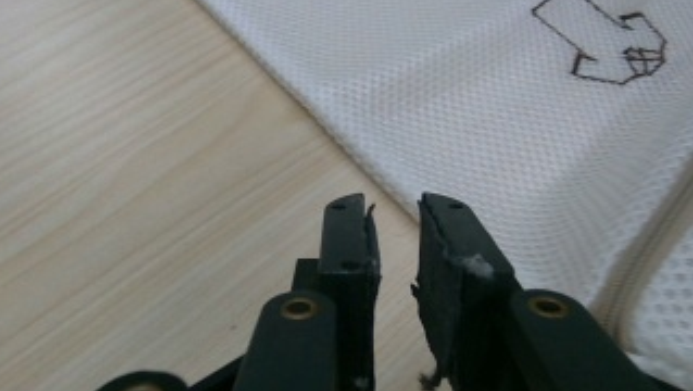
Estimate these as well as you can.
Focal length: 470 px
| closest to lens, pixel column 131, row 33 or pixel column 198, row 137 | pixel column 198, row 137 |
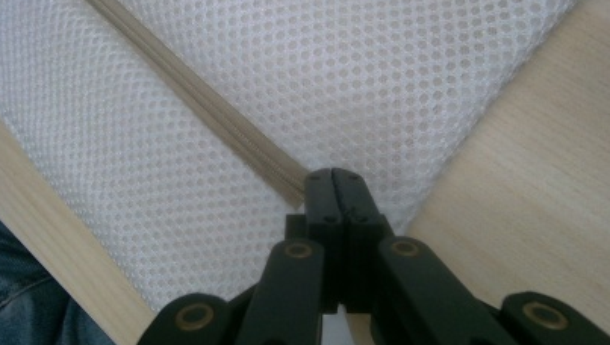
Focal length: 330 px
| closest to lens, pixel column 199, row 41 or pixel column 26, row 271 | pixel column 199, row 41 |
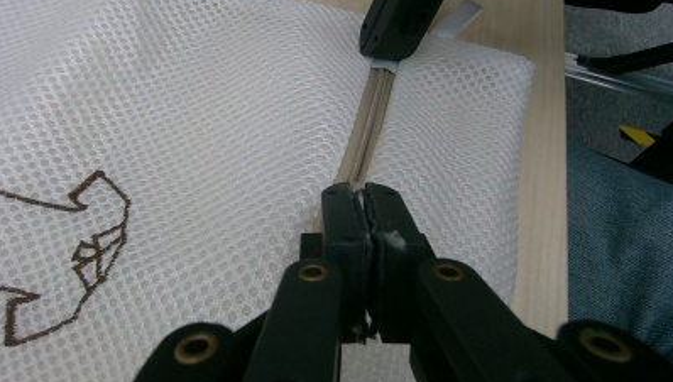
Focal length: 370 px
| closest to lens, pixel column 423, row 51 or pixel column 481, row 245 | pixel column 481, row 245 |
